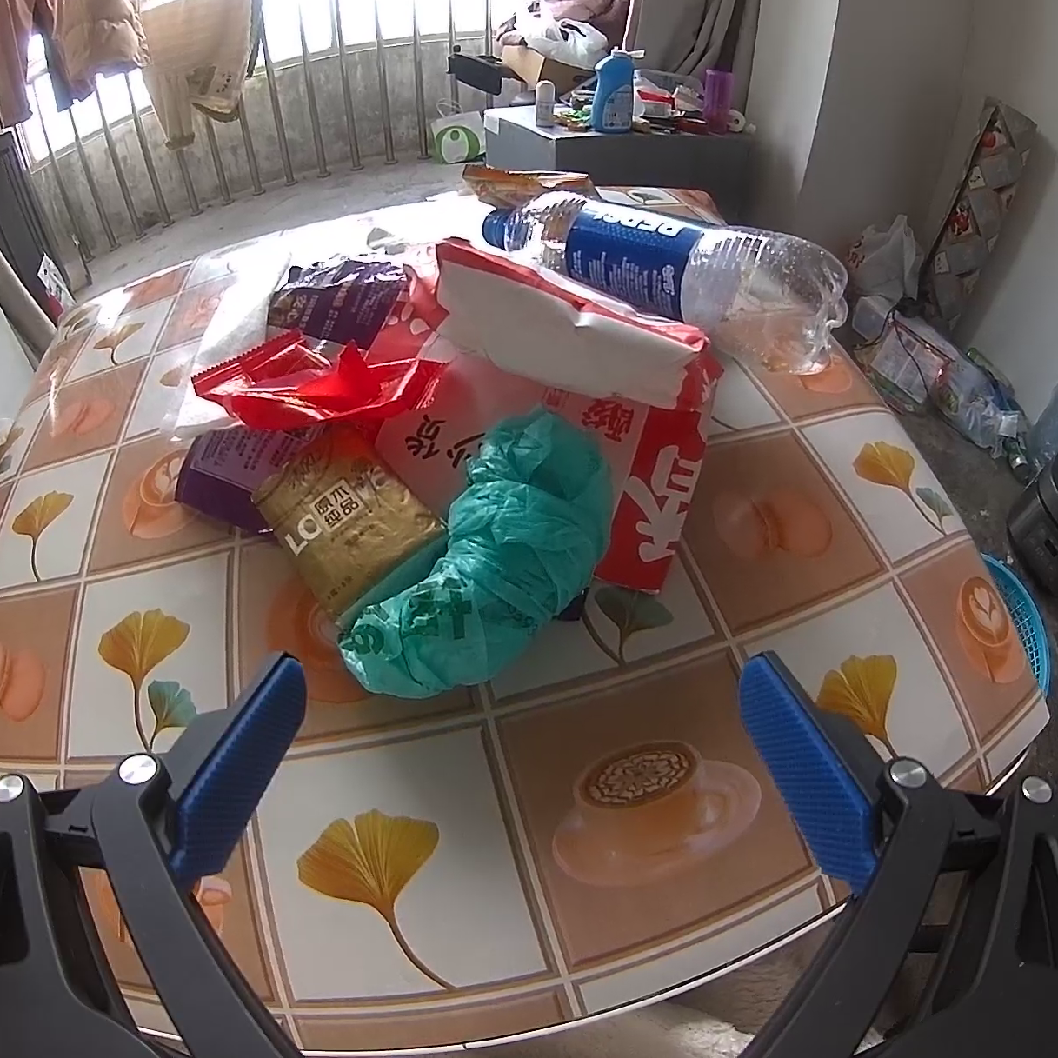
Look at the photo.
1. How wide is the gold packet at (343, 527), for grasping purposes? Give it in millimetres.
49
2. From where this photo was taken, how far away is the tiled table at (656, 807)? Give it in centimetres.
15.6
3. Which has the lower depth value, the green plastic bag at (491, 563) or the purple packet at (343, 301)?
green plastic bag
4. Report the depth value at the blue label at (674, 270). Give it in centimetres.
22.3
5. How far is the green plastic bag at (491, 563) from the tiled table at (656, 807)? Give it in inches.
3.9
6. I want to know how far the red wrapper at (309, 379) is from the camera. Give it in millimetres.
212
